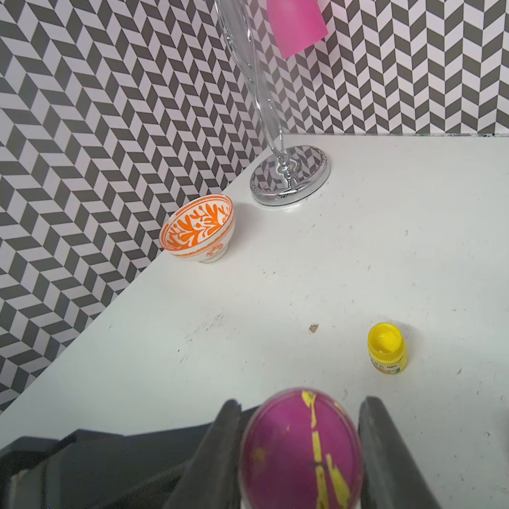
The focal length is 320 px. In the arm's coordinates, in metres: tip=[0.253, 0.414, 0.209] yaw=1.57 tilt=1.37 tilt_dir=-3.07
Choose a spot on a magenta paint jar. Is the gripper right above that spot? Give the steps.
Magenta paint jar: at (302, 451)
Spot straight below the gripper: (288, 415)
Gap right in the image ≈ 0.007 m
Gap up in the image ≈ -0.014 m
Image right, in the arm's axes = (cos(yaw), sin(yaw)) = (cos(1.57), sin(1.57)) = (0.001, 1.000)
Image up, in the arm's axes = (-sin(yaw), cos(yaw)) = (-1.000, 0.001)
Move = gap right × image right + gap up × image up = 0.007 × (0.001, 1.000) + (-0.014) × (-1.000, 0.001) = (0.014, 0.007) m
New position = tip + move = (0.253, 0.414) + (0.014, 0.007) = (0.267, 0.421) m
Distance to move = √(0.014² + 0.007²) = 0.016 m
Lined up (within 0.02 m)? 0.016 < 0.02, so yes
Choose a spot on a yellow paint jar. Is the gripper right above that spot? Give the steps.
Yellow paint jar: at (386, 347)
Spot straight below the gripper: (288, 415)
Gap right in the image ≈ 0.029 m
Gap up in the image ≈ 0.122 m
Image right, in the arm's axes = (cos(yaw), sin(yaw)) = (cos(1.57), sin(1.57)) = (0.001, 1.000)
Image up, in the arm's axes = (-sin(yaw), cos(yaw)) = (-1.000, 0.001)
Move = gap right × image right + gap up × image up = 0.029 × (0.001, 1.000) + 0.122 × (-1.000, 0.001) = (-0.122, 0.029) m
New position = tip + move = (0.253, 0.414) + (-0.122, 0.029) = (0.131, 0.443) m
Distance to move = √((-0.122)² + 0.029²) = 0.125 m
Lined up (within 0.02 m)? 0.125 ≥ 0.02, so no
